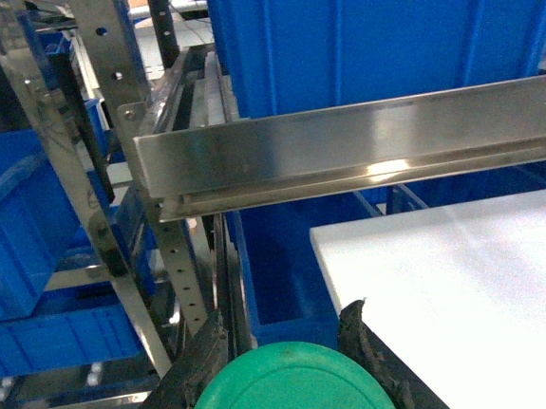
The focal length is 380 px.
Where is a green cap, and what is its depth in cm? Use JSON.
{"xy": [291, 398], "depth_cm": 6.8}
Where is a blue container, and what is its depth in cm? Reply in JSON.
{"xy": [9, 223], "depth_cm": 47.2}
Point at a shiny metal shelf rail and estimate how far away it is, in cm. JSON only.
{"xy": [504, 125], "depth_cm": 37.9}
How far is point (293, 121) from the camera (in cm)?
35.8
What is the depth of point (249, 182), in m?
0.399
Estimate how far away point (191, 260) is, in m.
0.676
